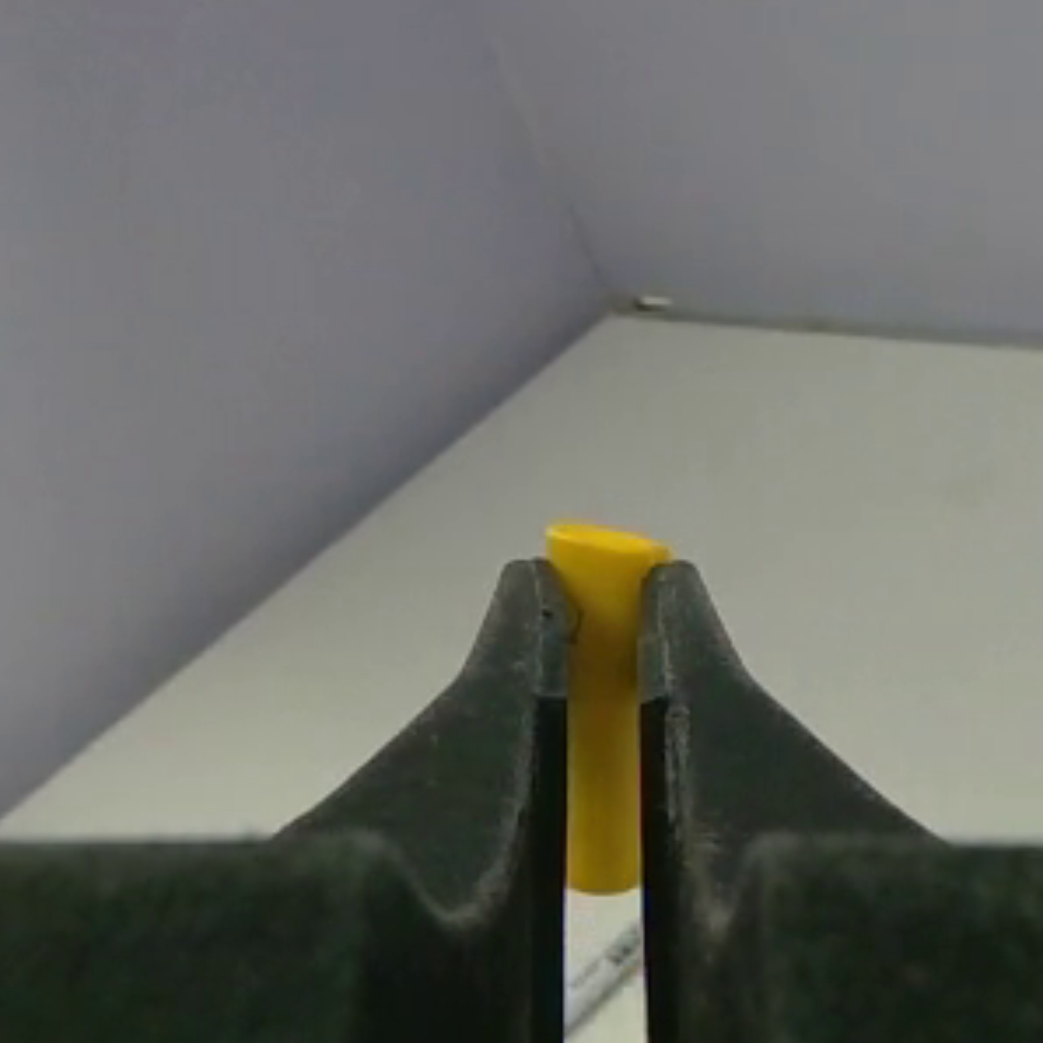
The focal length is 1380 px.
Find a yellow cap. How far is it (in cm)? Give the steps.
Location: (600, 565)
Opposite edges: (607, 530), (607, 890)
Apparent span = 890 - 530 = 360 px
Actual span ≈ 3.6 cm
Depth = focal length × actual span / apparent span = 1380 × 3.6 / 360 = 13.8 cm
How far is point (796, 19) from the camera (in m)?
0.75
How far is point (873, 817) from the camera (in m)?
0.08
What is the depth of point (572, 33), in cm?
87.7
